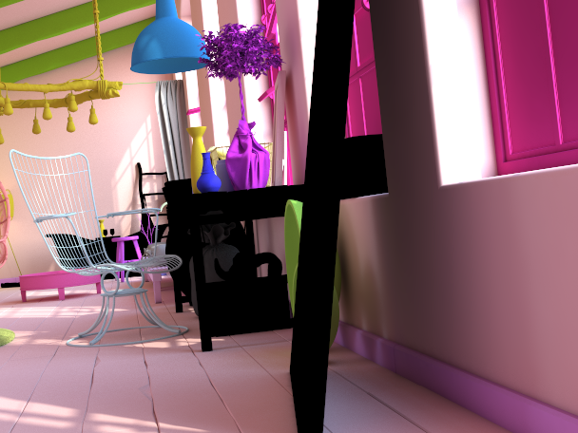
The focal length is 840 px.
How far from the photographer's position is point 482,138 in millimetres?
2807

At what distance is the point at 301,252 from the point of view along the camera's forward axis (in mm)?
3306

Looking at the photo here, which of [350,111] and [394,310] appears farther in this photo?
[350,111]

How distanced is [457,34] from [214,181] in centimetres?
195

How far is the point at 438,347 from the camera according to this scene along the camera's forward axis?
9.64 feet

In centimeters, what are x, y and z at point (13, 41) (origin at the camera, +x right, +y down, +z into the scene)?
(-366, -234, 1095)

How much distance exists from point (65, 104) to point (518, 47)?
749 centimetres

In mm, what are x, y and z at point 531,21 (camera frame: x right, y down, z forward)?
(718, -580, 2530)

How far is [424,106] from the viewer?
2839 mm

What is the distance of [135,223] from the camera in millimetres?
13392

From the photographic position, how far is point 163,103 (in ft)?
38.1

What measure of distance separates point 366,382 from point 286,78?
88.6 inches

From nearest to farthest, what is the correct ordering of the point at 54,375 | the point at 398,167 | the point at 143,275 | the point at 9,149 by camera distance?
the point at 398,167, the point at 54,375, the point at 143,275, the point at 9,149

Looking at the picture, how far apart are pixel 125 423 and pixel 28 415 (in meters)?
0.49

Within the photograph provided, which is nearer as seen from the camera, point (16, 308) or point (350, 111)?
point (350, 111)

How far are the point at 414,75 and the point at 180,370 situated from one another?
1.76 m

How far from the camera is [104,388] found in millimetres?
3544

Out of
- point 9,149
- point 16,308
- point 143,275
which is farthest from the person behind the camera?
point 9,149

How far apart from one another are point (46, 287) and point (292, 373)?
6076 mm

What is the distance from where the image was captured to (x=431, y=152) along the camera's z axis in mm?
2822

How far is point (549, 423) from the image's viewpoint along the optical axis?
2.16 meters

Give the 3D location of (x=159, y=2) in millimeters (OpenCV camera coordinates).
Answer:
(-833, -1378, 5332)

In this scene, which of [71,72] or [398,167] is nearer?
[398,167]
